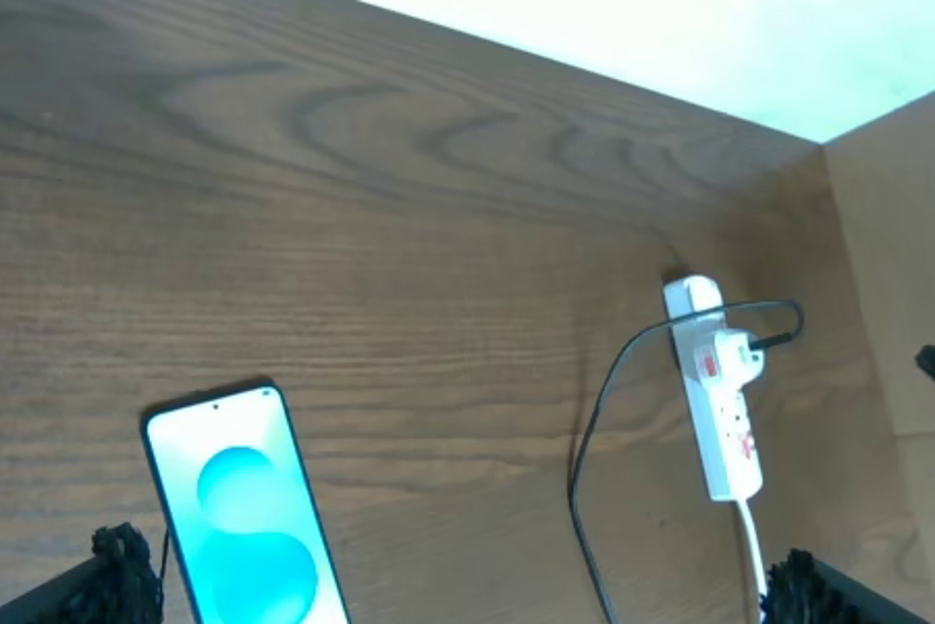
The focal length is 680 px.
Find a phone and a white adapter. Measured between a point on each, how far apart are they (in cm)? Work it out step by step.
Phone: at (219, 435), depth: about 35.2 cm
White adapter: at (722, 365), depth: about 57.3 cm
Difference in the image plane: about 34.8 cm
Depth difference = 57.3 - 35.2 = 22.1 cm
Straight-line distance = sqrt(difference in the image plane^2 + depth difference^2) = sqrt(34.8^2 + 22.1^2) = 41.2 cm
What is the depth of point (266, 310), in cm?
39.1
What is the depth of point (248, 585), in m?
0.345
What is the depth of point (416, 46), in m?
0.507
